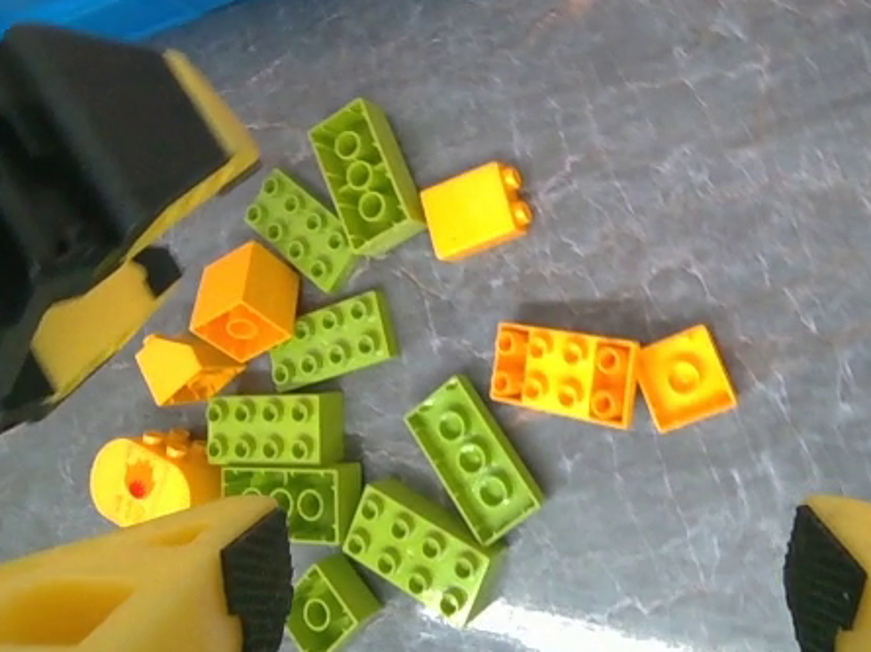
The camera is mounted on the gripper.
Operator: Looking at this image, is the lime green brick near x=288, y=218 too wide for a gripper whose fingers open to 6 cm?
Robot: nope
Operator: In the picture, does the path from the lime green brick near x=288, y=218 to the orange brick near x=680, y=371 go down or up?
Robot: down
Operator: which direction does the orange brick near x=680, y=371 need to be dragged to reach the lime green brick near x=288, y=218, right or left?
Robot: left
